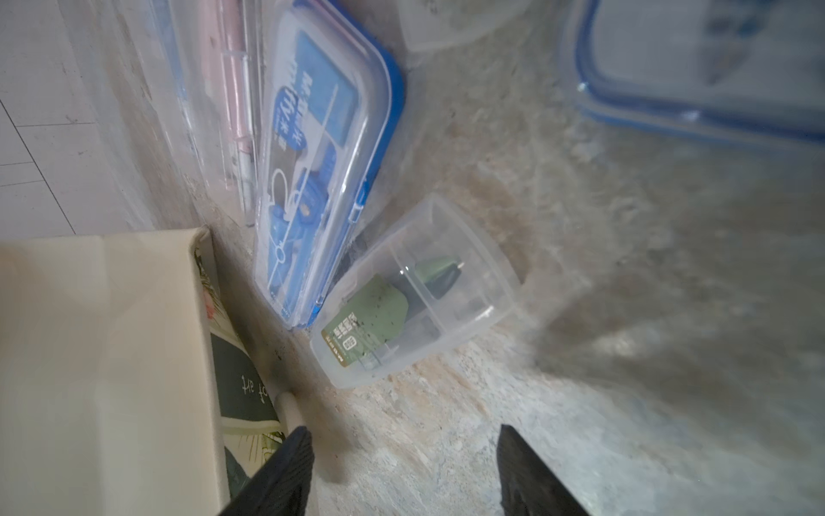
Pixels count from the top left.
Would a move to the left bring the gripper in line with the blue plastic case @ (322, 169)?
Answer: Yes
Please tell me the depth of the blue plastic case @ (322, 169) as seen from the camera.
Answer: 0.111 m
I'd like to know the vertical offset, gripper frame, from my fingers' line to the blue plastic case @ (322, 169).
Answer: Up by 0.071 m
